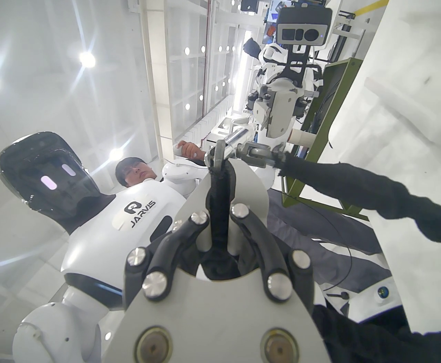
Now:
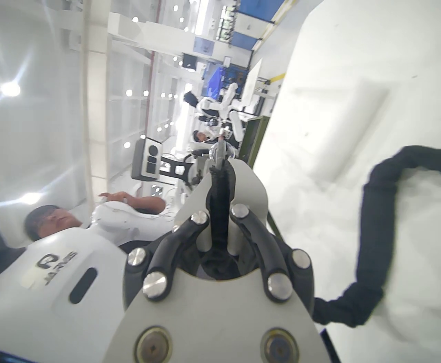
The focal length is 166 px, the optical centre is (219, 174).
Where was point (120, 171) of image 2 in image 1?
[182, 131]
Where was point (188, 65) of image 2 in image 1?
[248, 7]
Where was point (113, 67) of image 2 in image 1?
[171, 24]
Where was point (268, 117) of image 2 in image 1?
[358, 60]
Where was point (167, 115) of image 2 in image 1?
[225, 72]
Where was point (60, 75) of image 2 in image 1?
[125, 40]
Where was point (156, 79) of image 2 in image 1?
[213, 31]
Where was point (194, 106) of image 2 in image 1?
[255, 56]
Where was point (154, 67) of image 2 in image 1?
[210, 17]
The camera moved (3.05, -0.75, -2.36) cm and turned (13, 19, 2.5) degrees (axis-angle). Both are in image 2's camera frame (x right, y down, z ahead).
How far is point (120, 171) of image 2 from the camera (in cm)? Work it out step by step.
In image 1: (182, 131)
Lens distortion: small
Without the rotation = (182, 131) rotated by (-13, -19, -2.5) degrees = (118, 170)
Shift in x = 118 - 120 = -2 px, too small to triangulate
Depth by eye ≈ 502.4 cm
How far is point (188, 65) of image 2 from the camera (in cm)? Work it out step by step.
In image 1: (248, 7)
Lens distortion: too large to triangulate
Depth by eye ≈ 556.2 cm
